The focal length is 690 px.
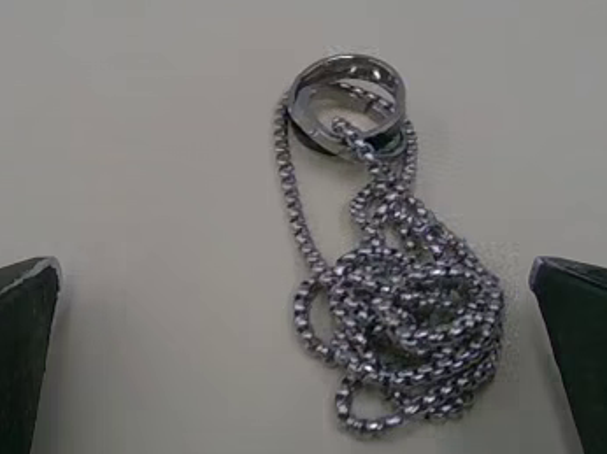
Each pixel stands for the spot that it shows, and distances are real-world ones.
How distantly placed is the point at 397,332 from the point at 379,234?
2.0 centimetres

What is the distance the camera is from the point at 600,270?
3.67 inches

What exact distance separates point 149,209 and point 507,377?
0.07 metres

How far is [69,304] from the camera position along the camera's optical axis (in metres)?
0.11

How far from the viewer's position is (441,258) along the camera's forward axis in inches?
4.52

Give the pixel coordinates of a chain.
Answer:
(379, 302)

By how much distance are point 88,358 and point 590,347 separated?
2.70 inches

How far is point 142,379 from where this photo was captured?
101 mm

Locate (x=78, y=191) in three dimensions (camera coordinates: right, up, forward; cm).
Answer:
(-4.1, 0.6, 12.1)

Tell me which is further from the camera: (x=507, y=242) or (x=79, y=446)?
(x=507, y=242)

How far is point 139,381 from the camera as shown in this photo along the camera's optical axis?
0.10 meters

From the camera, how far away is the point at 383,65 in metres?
0.13

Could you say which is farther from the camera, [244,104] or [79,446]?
[244,104]

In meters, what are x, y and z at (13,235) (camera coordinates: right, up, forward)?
(-0.049, -0.002, 0.113)

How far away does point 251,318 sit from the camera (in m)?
0.11

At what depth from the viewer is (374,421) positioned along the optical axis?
0.10 metres

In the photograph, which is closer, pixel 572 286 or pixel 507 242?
pixel 572 286
